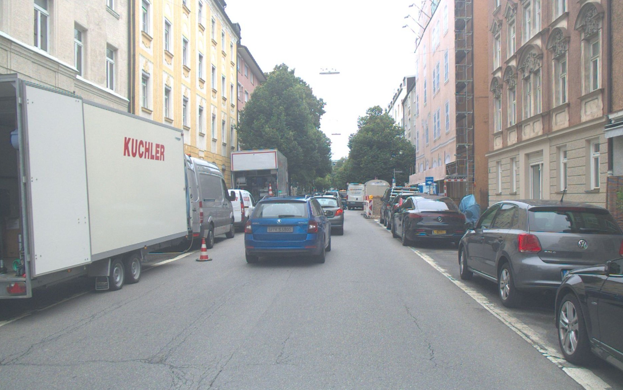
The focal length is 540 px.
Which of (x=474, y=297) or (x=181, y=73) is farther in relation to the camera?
(x=181, y=73)

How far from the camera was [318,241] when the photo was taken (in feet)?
36.2

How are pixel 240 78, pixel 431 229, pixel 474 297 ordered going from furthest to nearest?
1. pixel 240 78
2. pixel 431 229
3. pixel 474 297

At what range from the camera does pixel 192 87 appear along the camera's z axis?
37572 millimetres

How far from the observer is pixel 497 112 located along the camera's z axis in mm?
31390

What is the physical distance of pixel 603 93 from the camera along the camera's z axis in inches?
726

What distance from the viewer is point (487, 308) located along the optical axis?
23.8 ft

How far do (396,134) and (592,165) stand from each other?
151 ft

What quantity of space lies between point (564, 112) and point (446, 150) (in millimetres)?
17887

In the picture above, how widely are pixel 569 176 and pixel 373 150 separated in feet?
133

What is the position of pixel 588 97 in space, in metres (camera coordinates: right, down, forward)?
(10.02, -3.37, 19.50)

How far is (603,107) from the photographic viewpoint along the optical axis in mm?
18461

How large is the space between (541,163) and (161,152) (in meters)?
19.3

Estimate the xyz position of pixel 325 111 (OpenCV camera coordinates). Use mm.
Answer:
(2060, -11496, 78676)

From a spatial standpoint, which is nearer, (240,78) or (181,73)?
(181,73)

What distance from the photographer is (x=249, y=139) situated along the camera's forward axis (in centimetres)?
4698

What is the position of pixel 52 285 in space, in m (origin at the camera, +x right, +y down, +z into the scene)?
(-3.59, 1.19, 7.53)

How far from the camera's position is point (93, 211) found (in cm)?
804

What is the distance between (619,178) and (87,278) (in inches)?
618

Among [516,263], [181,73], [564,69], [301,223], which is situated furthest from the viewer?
[181,73]

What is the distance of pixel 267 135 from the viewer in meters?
45.5

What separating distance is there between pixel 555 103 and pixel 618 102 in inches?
204

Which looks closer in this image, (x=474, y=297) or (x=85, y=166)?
(x=85, y=166)
